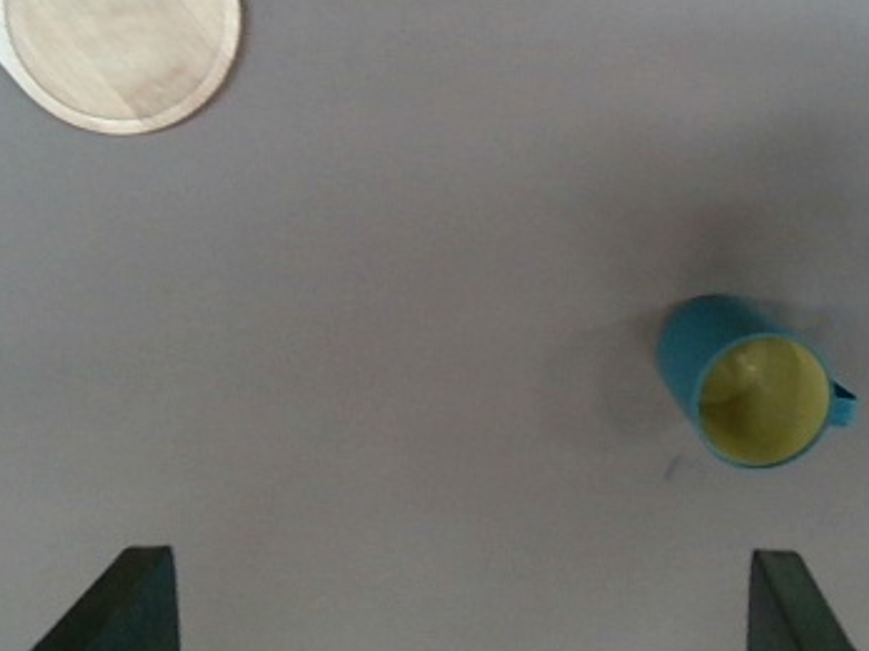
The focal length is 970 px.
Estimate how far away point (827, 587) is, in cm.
68.1
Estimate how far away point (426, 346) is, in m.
0.61
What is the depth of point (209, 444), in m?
0.61
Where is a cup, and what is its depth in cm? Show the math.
Location: (757, 391)
Endpoints: (697, 299), (802, 451)
Span in pixels = √((802 - 697)² + (451 - 299)²) = 185 px
Actual span ≈ 11.2 cm
Depth = focal length · actual span / span in pixels = 970 · 11.2 / 185 = 58.7 cm
